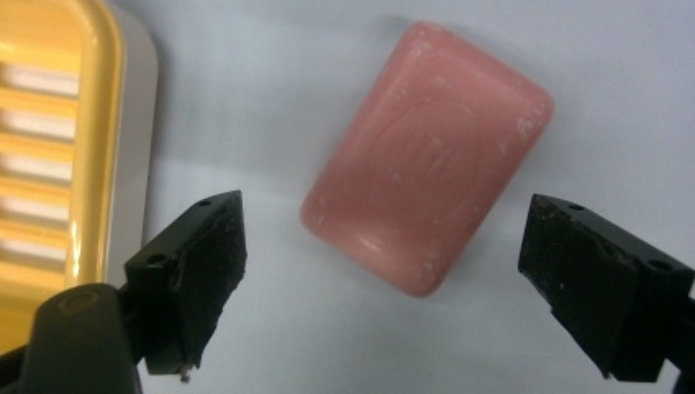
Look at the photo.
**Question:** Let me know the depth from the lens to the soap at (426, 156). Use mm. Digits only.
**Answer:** 110

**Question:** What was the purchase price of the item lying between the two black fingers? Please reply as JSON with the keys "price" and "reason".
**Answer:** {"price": null, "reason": "The price cannot be determined from the photo."}

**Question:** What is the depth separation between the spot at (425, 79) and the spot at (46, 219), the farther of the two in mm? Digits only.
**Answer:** 35

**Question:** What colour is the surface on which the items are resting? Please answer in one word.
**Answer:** White

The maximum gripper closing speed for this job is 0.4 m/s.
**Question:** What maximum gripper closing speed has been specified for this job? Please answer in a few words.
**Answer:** 0.4 m/s

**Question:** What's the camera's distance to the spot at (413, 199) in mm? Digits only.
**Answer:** 112

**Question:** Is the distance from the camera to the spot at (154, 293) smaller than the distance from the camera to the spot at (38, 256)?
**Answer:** Yes

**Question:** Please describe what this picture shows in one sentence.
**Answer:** A pink bar of soap lies between two black gripper fingers, with part of a yellow slotted object visible at the left.

